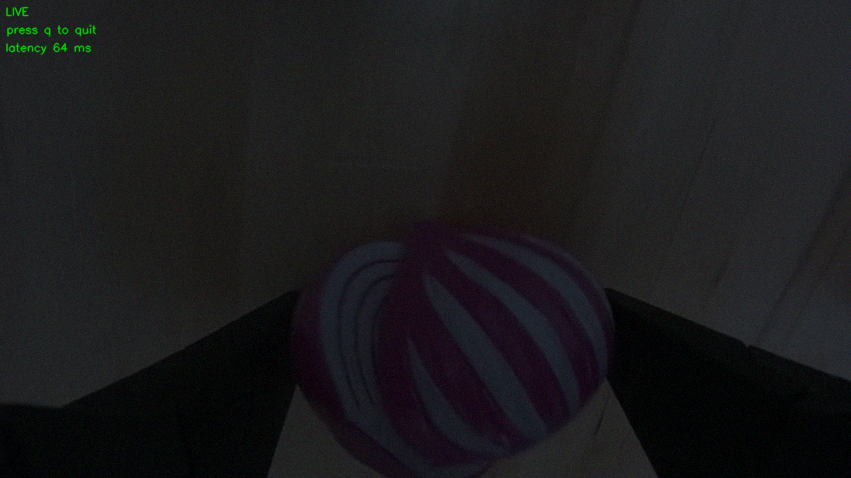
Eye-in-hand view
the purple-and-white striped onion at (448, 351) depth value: 78 mm
